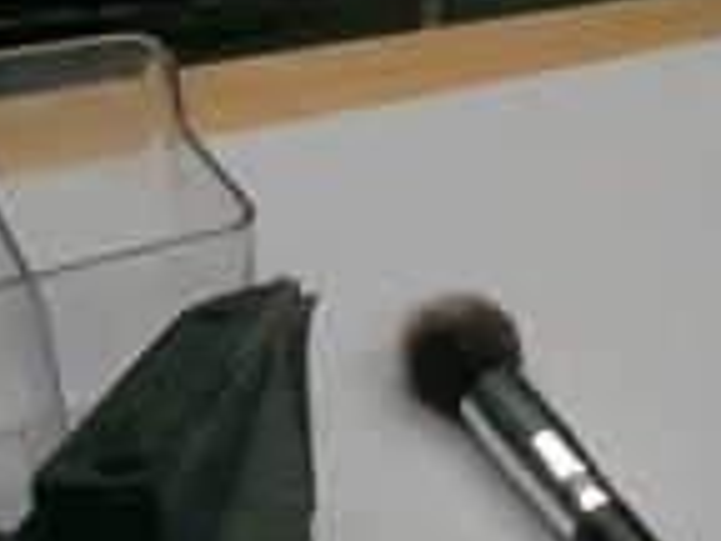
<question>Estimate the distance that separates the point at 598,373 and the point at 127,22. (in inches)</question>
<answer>Just about 78.6 inches.</answer>
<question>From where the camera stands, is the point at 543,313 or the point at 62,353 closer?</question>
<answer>The point at 62,353, I think.</answer>
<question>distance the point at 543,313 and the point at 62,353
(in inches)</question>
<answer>Close to 6.7 inches.</answer>
